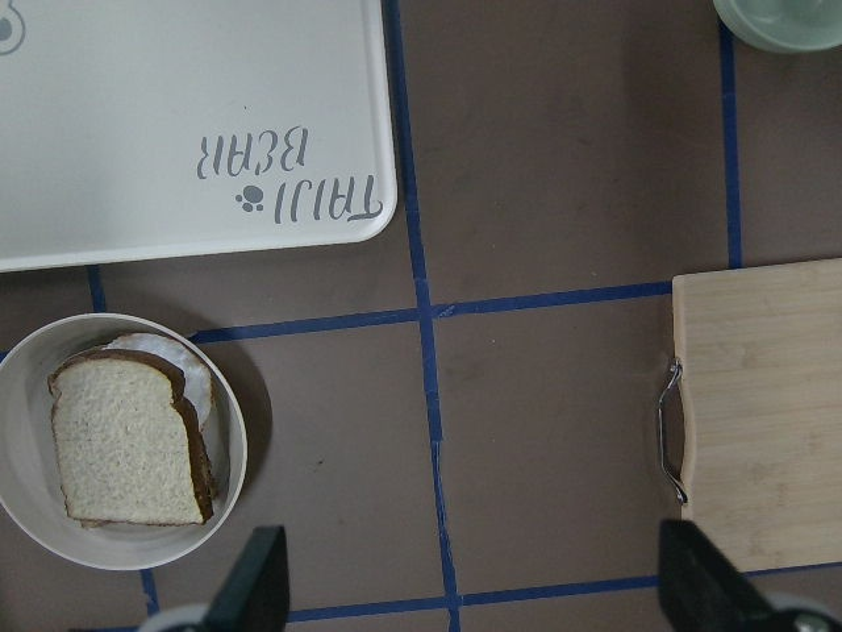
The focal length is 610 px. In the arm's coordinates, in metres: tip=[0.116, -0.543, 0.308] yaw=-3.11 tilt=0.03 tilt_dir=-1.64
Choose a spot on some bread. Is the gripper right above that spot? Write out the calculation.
Bread: at (129, 447)
Spot straight below the gripper: (439, 359)
Error right in the image ≈ -0.224 m
Error up in the image ≈ -0.053 m
Image right, in the arm's axes = (cos(yaw), sin(yaw)) = (cos(-3.11), sin(-3.11)) = (-1.000, -0.032)
Image up, in the arm's axes = (-sin(yaw), cos(yaw)) = (0.032, -1.000)
Move = error right * image right + error up * image up = -0.224 * (-1.000, -0.032) + (-0.053) * (0.032, -1.000) = (0.222, 0.060) m
Goal = tip + move = (0.116, -0.543) + (0.222, 0.060) = (0.338, -0.483) m
Distance to move = sqrt(0.222^2 + 0.060^2) = 0.230 m
Lined up (within 0.02 m)? 0.230 >= 0.02, so no
